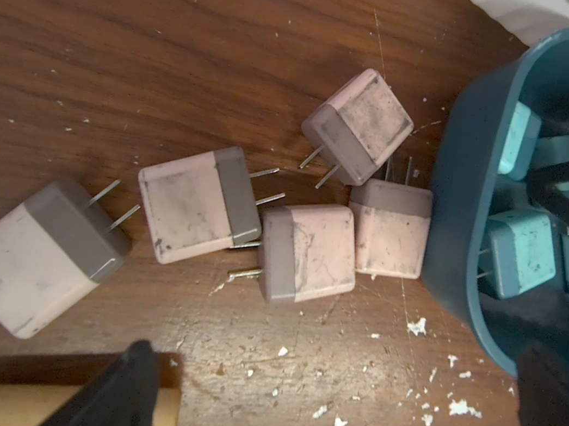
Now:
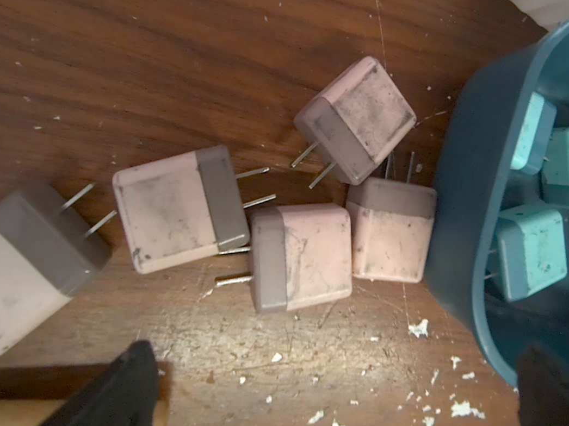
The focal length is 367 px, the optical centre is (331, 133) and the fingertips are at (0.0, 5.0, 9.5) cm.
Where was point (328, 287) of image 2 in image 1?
[333, 280]
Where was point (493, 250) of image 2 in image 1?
[484, 250]
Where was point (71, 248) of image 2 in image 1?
[99, 237]
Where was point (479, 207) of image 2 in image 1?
[471, 209]
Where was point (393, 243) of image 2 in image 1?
[392, 240]
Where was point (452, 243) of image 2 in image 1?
[447, 242]
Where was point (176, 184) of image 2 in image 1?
[196, 180]
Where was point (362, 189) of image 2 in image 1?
[364, 189]
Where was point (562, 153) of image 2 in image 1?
[547, 161]
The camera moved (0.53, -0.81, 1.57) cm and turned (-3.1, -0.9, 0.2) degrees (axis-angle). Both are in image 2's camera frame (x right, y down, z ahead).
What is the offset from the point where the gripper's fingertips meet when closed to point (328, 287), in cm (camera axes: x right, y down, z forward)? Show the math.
Same point in image 1: (333, 280)
Lens distortion: small
Corrected for the turn = (333, 280) rotated by (3.1, 0.9, -0.2) degrees = (339, 257)
Parallax in y = 257 - 287 = -30 px
Pixels from centre = 257 - 133 = 124 px
Depth = (focal length * move down - pixels from centre * move ahead) / parallax = (367 * (-0.81) - 124 * 1.57) / (-30) = (-297.27 - 194.68) / (-30) = -491.95 / (-30) = 16.4 cm
Right of the camera: about -0.1 cm
Down from the camera: about 6.4 cm
From the fingertips = (right, down, depth) - fingertips = (-0.1, 6.4, 16.4) - (0.0, 5.0, 9.5) = (-0.1, 1.4, 6.9) cm
Would the fingertips close on that exact spot? no
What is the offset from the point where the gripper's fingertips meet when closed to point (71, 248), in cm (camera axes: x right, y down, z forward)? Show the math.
Same point in image 1: (99, 237)
Lens distortion: small
Corrected for the turn = (99, 237) rotated by (3.1, 0.9, -0.2) degrees = (110, 216)
Parallax in x = 110 - 71 = 39 px
Pixels from centre = 110 - 331 = -221 px
Depth = (focal length * move right - pixels from centre * move ahead) / parallax = (367 * 0.53 - (-221) * 1.57) / 39 = (194.51 - (-346.97)) / 39 = 541.48 / 39 = 13.9 cm
Right of the camera: about -9.9 cm
Down from the camera: about 4.0 cm
From the fingertips = (right, down, depth) - fingertips = (-9.9, 4.0, 13.9) - (0.0, 5.0, 9.5) = (-9.9, -1.0, 4.4) cm
Would the fingertips close on that exact spot? no
